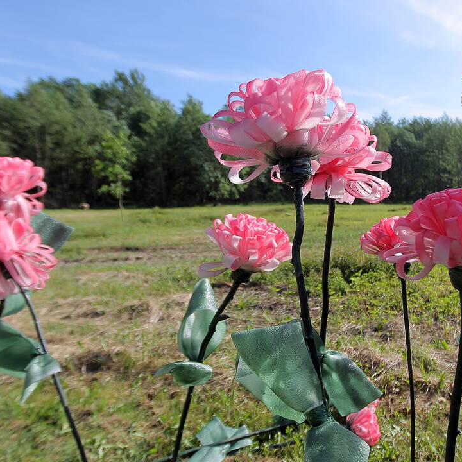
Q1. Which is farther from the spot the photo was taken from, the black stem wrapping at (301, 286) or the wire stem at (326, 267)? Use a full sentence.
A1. Between the black stem wrapping at (301, 286) and the wire stem at (326, 267), the object deeper in the scene is the wire stem.

